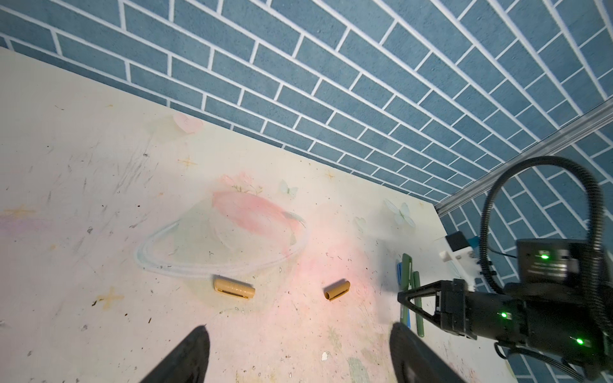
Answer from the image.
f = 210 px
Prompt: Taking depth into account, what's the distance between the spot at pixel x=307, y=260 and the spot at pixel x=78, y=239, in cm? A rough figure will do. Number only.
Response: 31

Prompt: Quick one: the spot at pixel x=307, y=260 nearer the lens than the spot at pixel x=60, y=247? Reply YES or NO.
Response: NO.

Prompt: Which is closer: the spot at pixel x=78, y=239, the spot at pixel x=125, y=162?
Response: spot at pixel x=78, y=239

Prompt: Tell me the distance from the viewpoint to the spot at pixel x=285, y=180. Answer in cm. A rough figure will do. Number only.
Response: 47

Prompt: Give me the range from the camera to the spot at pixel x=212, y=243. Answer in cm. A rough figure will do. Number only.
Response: 33

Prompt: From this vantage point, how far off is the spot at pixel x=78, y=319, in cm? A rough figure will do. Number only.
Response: 22

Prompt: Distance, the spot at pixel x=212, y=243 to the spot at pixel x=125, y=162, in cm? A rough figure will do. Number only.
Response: 17

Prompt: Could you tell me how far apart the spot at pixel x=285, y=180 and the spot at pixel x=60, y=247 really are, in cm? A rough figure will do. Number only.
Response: 34

